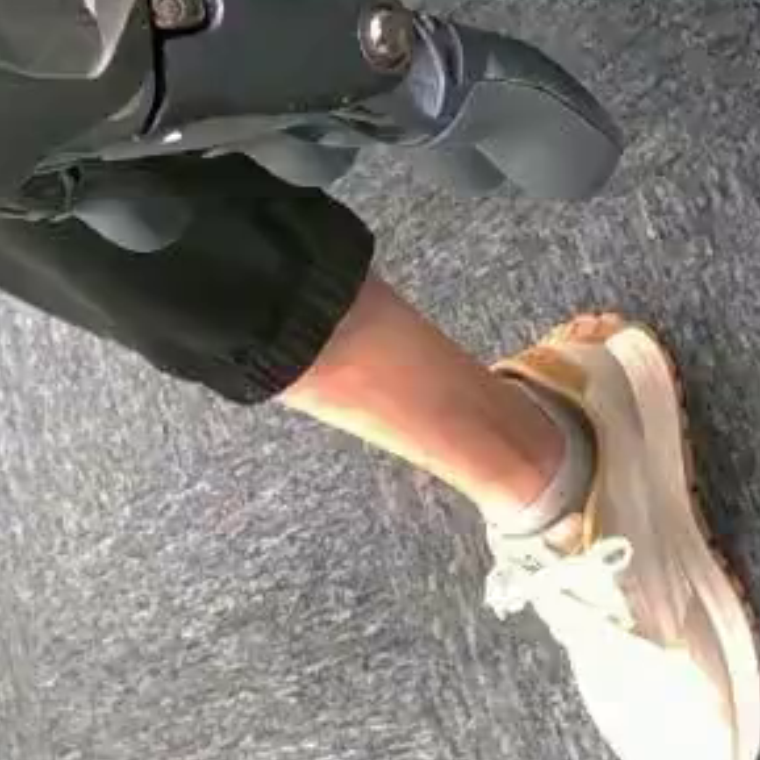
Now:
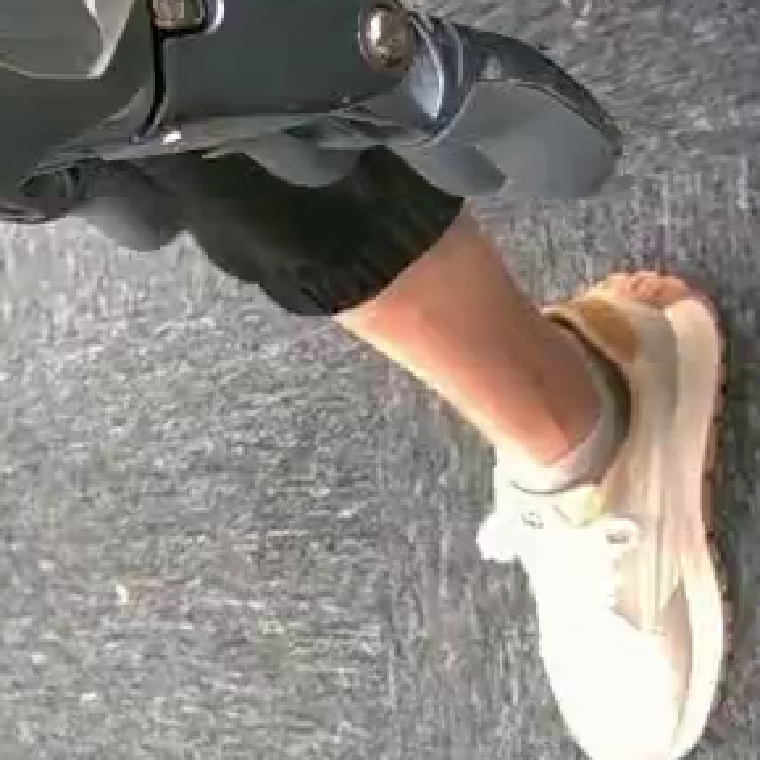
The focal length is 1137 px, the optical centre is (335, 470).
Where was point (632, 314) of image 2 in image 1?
[575, 352]
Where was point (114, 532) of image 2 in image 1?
[160, 714]
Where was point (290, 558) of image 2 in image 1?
[331, 689]
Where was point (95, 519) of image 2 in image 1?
[140, 706]
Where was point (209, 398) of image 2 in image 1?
[220, 557]
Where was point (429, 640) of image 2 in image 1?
[480, 730]
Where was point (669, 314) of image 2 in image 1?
[610, 345]
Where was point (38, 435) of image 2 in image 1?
[70, 641]
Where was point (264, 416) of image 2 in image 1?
[274, 559]
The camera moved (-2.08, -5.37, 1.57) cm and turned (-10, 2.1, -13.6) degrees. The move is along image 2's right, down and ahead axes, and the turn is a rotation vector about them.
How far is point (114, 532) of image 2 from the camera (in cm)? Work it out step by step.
Match in image 1: (160, 714)
Lens distortion: small
Corrected for the turn = (160, 714) rotated by (10, -2.1, 13.6) degrees = (92, 463)
Shift in y = 463 − 532 = -69 px
Pixels from centre = 463 − 470 = -7 px
Depth = (focal length × move down − pixels from centre × move ahead) ÷ shift = (1137 × (-5.37) − (-7) × 1.57) ÷ (-69) = (-6105.69 − (-10.99)) ÷ (-69) = -6094.7 ÷ (-69) = 88.3 cm
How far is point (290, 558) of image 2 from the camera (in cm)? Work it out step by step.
Match in image 1: (331, 689)
Lens distortion: small
Corrected for the turn = (331, 689) rotated by (10, -2.1, 13.6) degrees = (263, 478)
Shift in y = 478 − 558 = -80 px
Pixels from centre = 478 − 470 = 8 px
Depth = (focal length × move down − pixels from centre × move ahead) ÷ shift = (1137 × (-5.37) − 8 × 1.57) ÷ (-80) = (-6105.69 − 12.56) ÷ (-80) = -6118.25 ÷ (-80) = 76.5 cm
